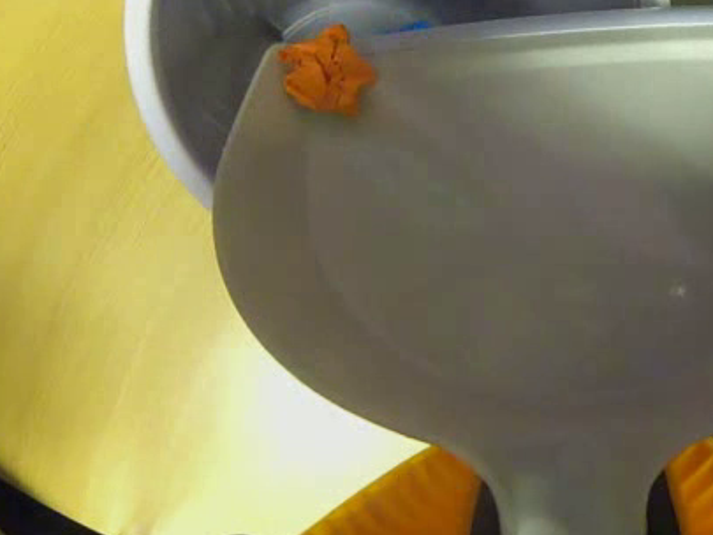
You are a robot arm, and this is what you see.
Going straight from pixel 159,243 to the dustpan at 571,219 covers 345 millimetres.
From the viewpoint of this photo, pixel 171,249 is 429 millimetres away.
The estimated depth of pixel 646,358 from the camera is 145 millimetres.
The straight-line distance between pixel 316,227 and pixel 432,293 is 47 millimetres.
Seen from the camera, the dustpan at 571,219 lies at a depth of 166 millimetres.
